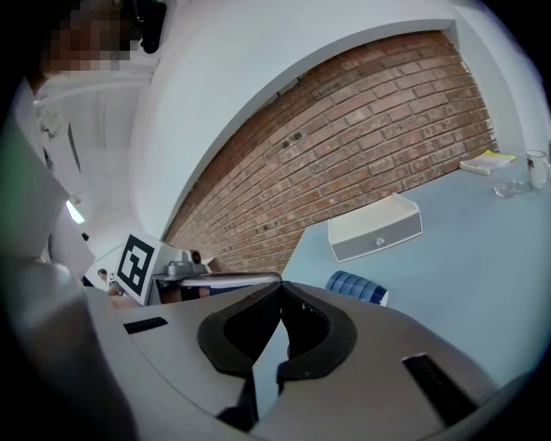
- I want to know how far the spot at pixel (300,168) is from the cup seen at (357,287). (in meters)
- 0.561m
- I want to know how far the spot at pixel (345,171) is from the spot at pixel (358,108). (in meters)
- 0.287m
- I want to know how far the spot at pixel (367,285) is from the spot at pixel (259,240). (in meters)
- 0.817m
